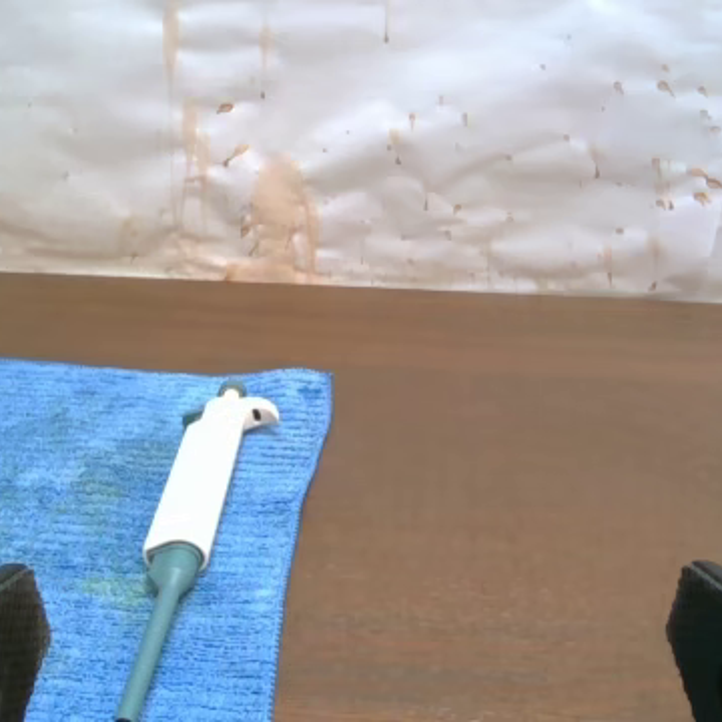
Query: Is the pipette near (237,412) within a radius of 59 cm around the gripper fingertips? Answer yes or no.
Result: Yes.
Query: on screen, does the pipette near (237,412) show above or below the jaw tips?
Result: In the photo, the pipette near (237,412) is above the jaw tips.
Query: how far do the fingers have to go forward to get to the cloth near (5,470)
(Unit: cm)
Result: It's 22.5 cm.
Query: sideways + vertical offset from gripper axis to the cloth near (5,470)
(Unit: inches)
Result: It's 8.3 in left and 5.9 in down.
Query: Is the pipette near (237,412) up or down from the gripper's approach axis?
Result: Shift down.
